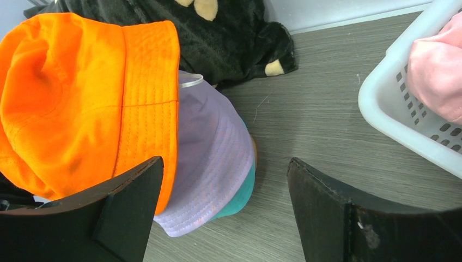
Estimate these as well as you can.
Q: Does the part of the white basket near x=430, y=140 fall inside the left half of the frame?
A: no
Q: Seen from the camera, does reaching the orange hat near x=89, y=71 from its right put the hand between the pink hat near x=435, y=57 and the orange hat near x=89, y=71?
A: yes
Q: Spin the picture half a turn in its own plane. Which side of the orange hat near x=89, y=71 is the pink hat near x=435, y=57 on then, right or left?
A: left
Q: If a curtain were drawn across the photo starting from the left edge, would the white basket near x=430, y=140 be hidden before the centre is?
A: no
